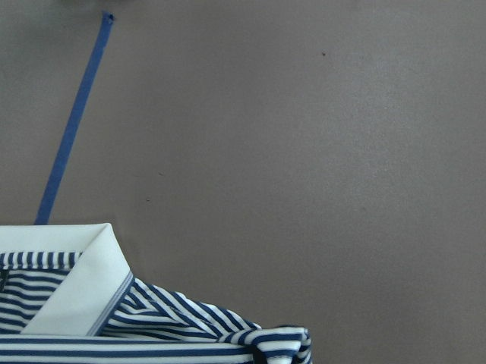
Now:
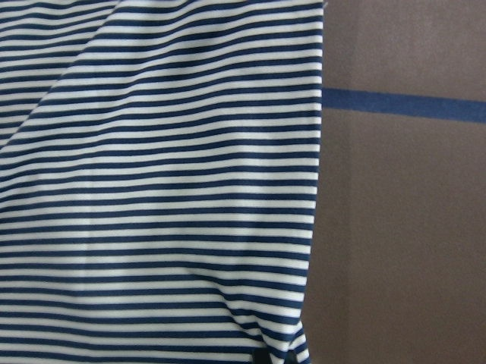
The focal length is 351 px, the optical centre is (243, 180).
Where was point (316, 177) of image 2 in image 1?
out of view
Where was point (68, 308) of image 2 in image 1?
out of view
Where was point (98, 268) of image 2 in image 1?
out of view
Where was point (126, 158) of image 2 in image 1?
out of view
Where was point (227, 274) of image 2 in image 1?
out of view
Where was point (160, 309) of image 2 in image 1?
out of view
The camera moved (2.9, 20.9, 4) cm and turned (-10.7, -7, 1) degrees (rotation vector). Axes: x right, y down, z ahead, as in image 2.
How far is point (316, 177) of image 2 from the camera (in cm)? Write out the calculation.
Match in image 1: out of view, so can't triangulate
Estimated depth ≈ 15.8 cm
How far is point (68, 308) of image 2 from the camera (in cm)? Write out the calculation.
Match in image 1: out of view, so can't triangulate
Estimated depth ≈ 16.7 cm
